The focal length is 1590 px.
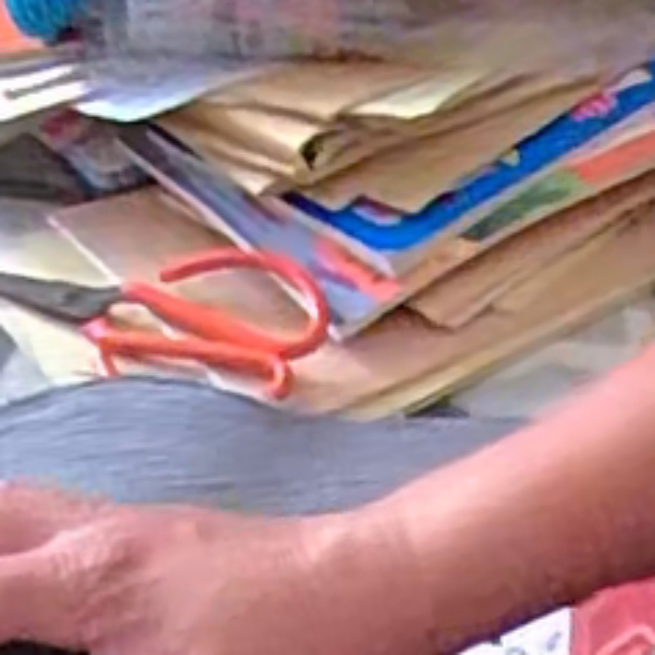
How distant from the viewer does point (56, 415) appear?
2.021 ft

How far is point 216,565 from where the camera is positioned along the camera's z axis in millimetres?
375

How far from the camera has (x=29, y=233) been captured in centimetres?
73.0

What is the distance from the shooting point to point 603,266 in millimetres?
705

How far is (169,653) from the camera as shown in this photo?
1.196 ft

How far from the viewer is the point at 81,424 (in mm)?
610

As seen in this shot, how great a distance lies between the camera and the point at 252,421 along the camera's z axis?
2.010ft

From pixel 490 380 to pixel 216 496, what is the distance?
13.2cm

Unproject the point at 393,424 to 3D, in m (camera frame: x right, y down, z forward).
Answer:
(0.026, 0.038, 0.626)

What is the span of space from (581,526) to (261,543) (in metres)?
0.08

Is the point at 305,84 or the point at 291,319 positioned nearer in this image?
the point at 291,319

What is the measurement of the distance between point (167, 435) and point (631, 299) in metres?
0.22

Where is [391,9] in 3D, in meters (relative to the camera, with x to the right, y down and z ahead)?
(0.028, -0.142, 0.707)

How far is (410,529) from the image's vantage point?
1.246ft

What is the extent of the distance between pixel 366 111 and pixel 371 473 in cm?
16.6

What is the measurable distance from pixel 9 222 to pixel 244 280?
0.421 ft

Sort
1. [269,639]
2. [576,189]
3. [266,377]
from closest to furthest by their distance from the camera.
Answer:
1. [269,639]
2. [266,377]
3. [576,189]

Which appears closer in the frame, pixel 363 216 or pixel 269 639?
pixel 269 639

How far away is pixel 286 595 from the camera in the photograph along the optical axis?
1.208 feet

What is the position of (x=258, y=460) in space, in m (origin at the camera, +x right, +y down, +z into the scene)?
(-0.025, 0.049, 0.601)

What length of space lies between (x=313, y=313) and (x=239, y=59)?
0.456 ft

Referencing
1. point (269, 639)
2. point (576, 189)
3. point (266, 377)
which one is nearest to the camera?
point (269, 639)

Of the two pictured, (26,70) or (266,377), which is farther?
(26,70)
